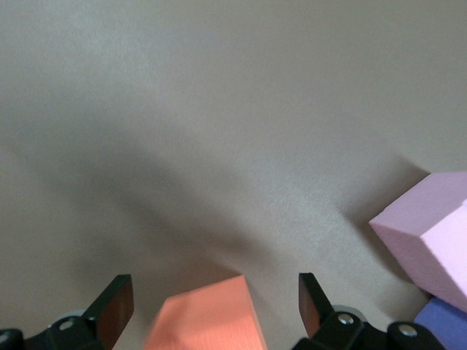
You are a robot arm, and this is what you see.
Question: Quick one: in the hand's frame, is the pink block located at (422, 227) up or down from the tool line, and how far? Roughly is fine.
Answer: 3 centimetres up

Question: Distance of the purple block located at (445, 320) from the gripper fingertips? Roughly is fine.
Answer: ~16 centimetres

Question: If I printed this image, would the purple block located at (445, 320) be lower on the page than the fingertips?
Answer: yes

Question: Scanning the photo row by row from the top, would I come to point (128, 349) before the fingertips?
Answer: no

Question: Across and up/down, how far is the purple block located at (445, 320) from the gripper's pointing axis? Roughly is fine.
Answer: 15 centimetres right / 4 centimetres down

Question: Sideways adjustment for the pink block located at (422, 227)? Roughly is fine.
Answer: 12 centimetres right

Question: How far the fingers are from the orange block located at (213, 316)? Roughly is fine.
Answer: ~2 centimetres

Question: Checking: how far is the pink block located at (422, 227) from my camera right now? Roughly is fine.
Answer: ~16 centimetres

